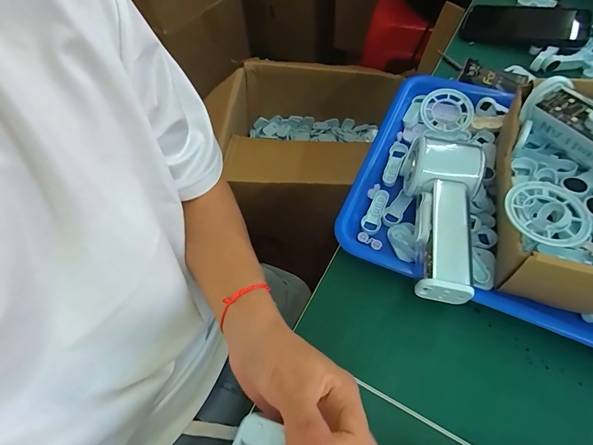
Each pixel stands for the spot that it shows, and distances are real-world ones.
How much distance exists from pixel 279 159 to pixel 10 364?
59.0cm

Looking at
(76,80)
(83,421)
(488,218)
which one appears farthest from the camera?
(488,218)

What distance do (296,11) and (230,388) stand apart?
4.643 feet

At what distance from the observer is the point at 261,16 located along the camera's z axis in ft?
4.705

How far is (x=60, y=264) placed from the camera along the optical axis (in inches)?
7.54

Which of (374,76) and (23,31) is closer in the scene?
(23,31)

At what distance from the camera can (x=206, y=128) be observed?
318 mm

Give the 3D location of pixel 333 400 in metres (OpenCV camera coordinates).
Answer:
(0.023, 0.109, 0.208)

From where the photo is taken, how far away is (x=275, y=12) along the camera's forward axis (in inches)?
54.75

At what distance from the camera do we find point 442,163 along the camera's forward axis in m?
0.306

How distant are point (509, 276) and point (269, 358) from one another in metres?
0.198

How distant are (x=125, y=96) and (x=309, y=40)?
4.624ft

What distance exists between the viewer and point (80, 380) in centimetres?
21.4

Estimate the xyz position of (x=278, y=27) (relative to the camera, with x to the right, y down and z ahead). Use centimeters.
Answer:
(-7.7, -83.1, 144.0)

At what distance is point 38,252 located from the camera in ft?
0.600

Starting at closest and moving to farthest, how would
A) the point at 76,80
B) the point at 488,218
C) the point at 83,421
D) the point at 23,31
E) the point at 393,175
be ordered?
the point at 23,31 < the point at 76,80 < the point at 83,421 < the point at 488,218 < the point at 393,175

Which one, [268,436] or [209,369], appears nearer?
[268,436]

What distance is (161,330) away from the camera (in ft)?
0.863

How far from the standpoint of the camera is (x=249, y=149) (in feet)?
2.352

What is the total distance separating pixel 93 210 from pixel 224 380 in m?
0.232

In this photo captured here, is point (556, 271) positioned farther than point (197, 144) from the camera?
No

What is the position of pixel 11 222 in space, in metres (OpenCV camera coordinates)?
(-0.145, 0.000, 0.172)

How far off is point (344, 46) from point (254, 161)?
92.7cm
